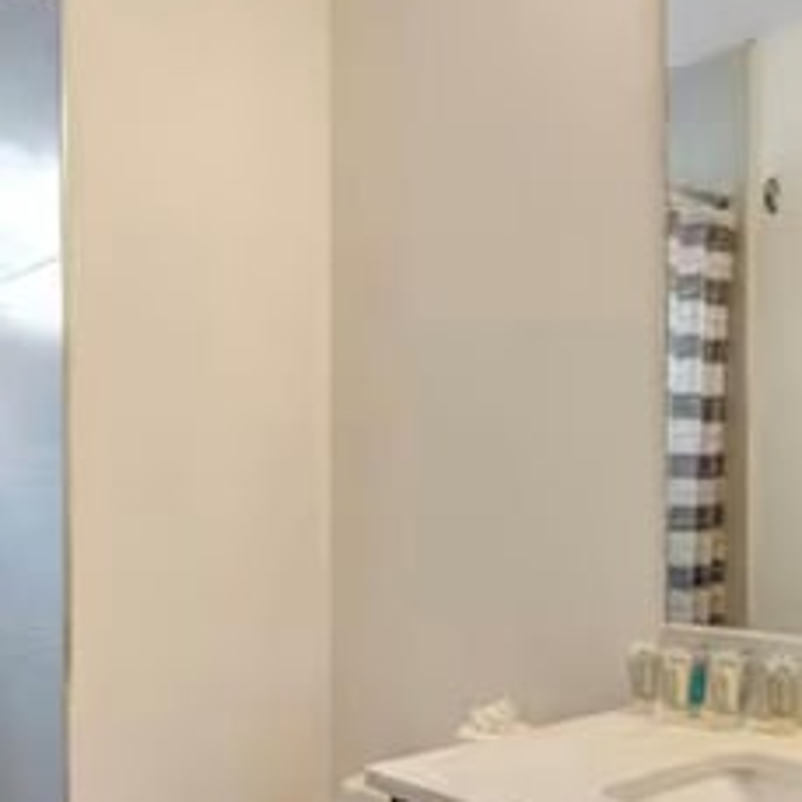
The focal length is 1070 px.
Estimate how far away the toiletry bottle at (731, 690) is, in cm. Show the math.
Endpoints: (731, 648), (726, 722)
Physical span ≈ 9.7 cm
Span in pixels = sqrt((731 - 726)^2 + (722 - 648)^2) = 74 px
Depth = focal length * physical span / span in pixels = 1070 * 9.7 / 74 = 140.3 cm
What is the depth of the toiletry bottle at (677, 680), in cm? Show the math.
Endpoints: (679, 647), (675, 711)
Physical span ≈ 8.8 cm
Span in pixels = sqrt((679 - 675)^2 + (711 - 647)^2) = 64 px
Depth = focal length * physical span / span in pixels = 1070 * 8.8 / 64 = 147.1 cm
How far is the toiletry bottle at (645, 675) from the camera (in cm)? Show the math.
Endpoints: (645, 642), (645, 709)
Physical span ≈ 9.5 cm
Span in pixels = 709 - 642 = 67 px
Depth = focal length * physical span / span in pixels = 1070 * 9.5 / 67 = 151.7 cm
